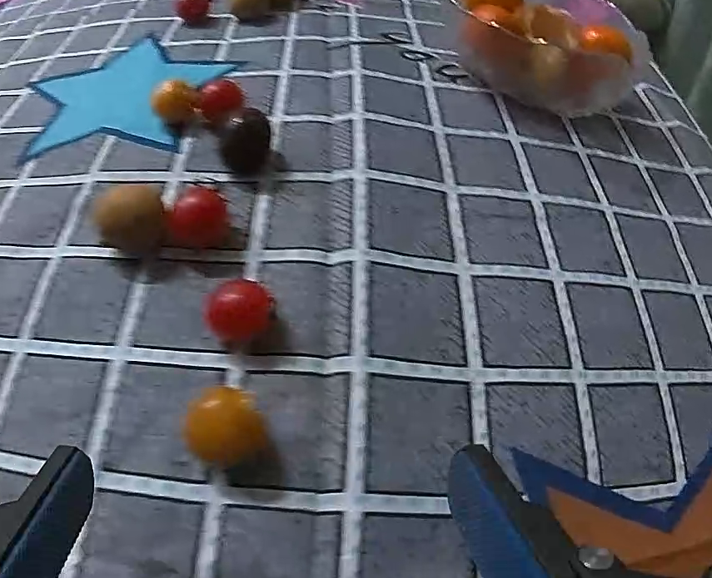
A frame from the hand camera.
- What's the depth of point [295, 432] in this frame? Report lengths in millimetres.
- Maybe 145 millimetres.
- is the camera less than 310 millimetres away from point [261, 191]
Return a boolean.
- True
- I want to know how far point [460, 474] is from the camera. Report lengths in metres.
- It's roughly 0.110 metres from the lens.
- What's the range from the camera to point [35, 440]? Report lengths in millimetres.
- The depth is 131 millimetres.
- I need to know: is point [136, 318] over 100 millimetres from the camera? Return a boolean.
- True
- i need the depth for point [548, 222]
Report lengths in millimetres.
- About 208 millimetres.
